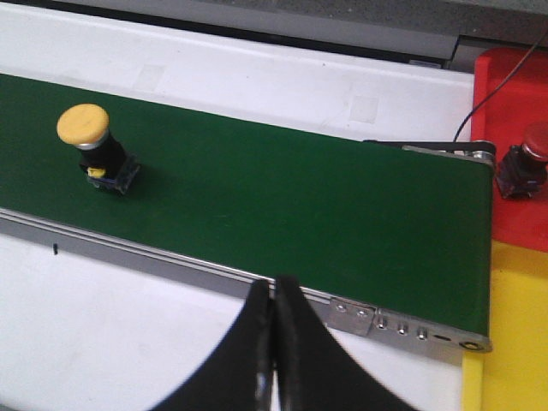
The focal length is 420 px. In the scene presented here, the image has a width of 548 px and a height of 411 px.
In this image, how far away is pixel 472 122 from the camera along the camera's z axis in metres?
0.443

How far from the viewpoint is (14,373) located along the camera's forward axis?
36.3 cm

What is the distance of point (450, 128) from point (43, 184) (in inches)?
16.55

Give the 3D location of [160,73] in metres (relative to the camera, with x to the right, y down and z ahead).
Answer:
(-0.145, -0.160, 0.555)

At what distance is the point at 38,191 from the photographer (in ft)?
1.232

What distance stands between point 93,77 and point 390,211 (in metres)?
0.429

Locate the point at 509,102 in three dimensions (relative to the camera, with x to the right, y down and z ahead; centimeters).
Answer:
(27.3, -10.7, 48.9)

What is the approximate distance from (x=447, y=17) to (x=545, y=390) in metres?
0.368

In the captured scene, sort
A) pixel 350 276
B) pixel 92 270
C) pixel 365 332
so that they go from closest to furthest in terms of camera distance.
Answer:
1. pixel 350 276
2. pixel 365 332
3. pixel 92 270

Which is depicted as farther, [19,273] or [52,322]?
[19,273]

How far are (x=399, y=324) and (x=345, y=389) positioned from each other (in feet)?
0.851

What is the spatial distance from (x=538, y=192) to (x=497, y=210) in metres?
0.049

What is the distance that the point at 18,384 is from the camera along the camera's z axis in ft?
1.174

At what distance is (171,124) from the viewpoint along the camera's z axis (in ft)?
1.347

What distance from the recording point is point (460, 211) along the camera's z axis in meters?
0.342

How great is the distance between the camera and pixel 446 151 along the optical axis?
0.381 meters

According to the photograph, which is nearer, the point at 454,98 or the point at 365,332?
the point at 365,332

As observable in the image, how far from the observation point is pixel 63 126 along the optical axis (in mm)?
318

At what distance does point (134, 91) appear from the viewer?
1.775ft

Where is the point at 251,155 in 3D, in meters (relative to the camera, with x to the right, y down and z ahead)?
(-0.018, -0.037, 0.386)

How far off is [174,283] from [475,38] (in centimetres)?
42.6

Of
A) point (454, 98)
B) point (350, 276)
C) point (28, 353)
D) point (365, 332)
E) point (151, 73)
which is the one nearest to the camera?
point (350, 276)

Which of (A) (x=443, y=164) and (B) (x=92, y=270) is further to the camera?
(B) (x=92, y=270)
